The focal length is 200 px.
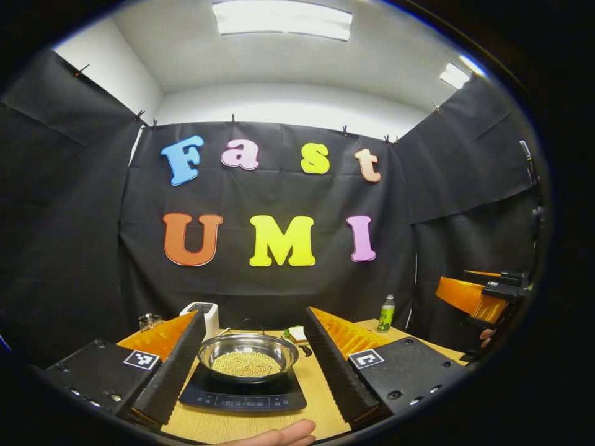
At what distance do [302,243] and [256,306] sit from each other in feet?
1.452

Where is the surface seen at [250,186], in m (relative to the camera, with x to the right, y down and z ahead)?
(-0.260, -0.232, 1.067)

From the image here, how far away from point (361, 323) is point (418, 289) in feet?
1.394

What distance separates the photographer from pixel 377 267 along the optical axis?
42.52 inches

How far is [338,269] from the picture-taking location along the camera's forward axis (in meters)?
1.021

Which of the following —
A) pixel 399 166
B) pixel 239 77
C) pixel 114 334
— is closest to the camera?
pixel 114 334

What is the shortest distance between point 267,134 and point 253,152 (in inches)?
7.92

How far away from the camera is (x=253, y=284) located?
0.949 meters

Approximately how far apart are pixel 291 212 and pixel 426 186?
888 millimetres

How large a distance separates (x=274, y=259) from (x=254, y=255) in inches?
4.13

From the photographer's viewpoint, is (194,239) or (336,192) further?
(336,192)

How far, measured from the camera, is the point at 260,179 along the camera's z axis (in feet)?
3.580

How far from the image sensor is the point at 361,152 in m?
1.279

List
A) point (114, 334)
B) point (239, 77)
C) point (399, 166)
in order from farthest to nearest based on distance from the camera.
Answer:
point (239, 77) > point (399, 166) > point (114, 334)

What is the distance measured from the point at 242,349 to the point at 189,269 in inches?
23.43

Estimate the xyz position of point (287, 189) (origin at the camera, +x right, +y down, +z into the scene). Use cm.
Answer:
(-5.1, -21.9, 112.0)

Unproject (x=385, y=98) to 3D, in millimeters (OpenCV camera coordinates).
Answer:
(1197, -1702, 1813)

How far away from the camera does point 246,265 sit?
38.08 inches

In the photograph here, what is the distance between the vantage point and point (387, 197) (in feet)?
3.964

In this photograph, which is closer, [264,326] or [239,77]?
[264,326]

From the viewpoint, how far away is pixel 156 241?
857 millimetres

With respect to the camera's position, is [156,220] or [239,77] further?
[239,77]

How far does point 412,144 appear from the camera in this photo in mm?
1159
